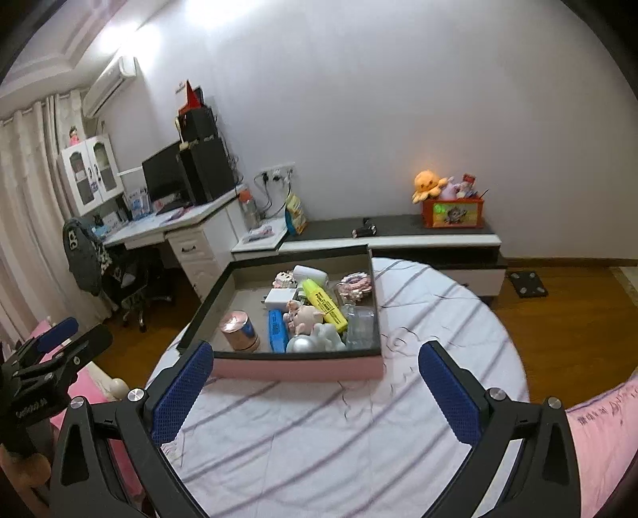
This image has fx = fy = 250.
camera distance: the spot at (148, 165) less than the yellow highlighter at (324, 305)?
no
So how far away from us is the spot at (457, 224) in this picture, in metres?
1.107
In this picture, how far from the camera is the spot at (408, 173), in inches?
48.6
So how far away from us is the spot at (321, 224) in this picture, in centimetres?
146.2
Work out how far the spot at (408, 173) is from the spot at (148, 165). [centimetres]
179.7
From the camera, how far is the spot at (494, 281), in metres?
1.038
